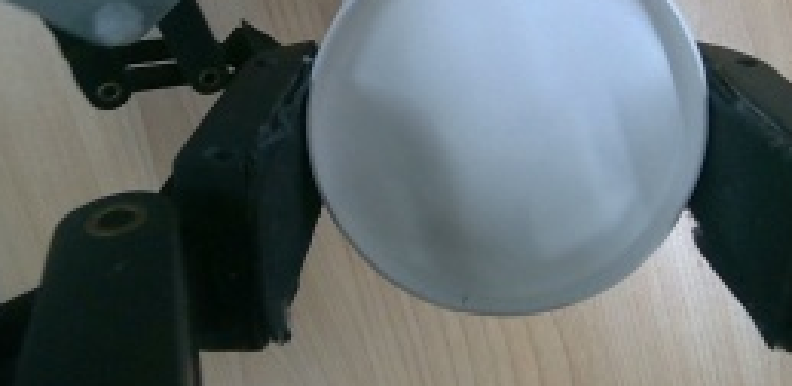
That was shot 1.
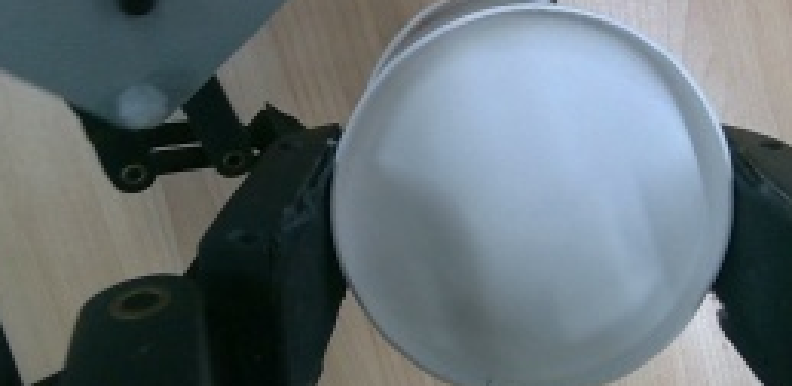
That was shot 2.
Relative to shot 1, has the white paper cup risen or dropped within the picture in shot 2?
Dropped.
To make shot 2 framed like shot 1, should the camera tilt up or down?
Down.
